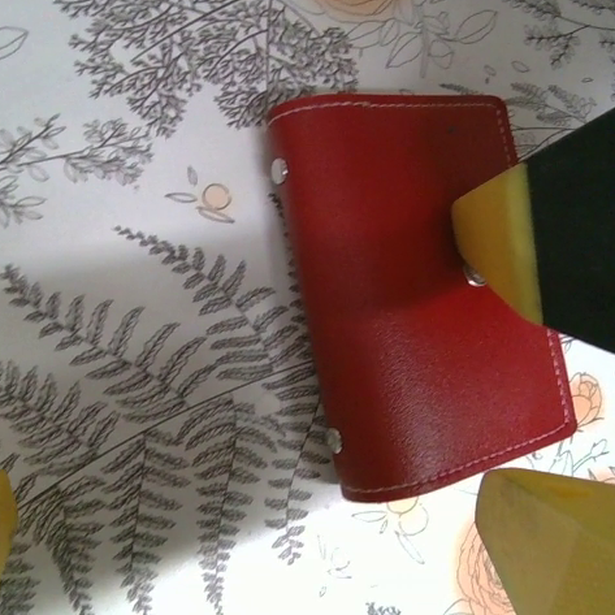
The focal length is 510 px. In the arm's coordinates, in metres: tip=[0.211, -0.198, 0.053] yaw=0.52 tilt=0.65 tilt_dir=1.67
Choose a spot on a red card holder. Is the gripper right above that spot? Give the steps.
Red card holder: pixel (442, 388)
Where the gripper would land: (218, 455)
Error right in the image ≈ 0.059 m
Error up in the image ≈ 0.016 m
Image right, in the arm's axes = (cos(yaw), sin(yaw)) = (cos(0.52), sin(0.52)) = (0.868, 0.497)
Image up, in the arm's axes = (-sin(yaw), cos(yaw)) = (-0.497, 0.868)
Move = error right × image right + error up × image up = 0.059 × (0.868, 0.497) + 0.016 × (-0.497, 0.868) = (0.043, 0.043) m
Target = tip + move = (0.211, -0.198) + (0.043, 0.043) = (0.254, -0.155) m
Length of the move = √(0.043² + 0.043²) = 0.061 m
Lined up (within 0.02 m)? 0.061 ≥ 0.02, so no
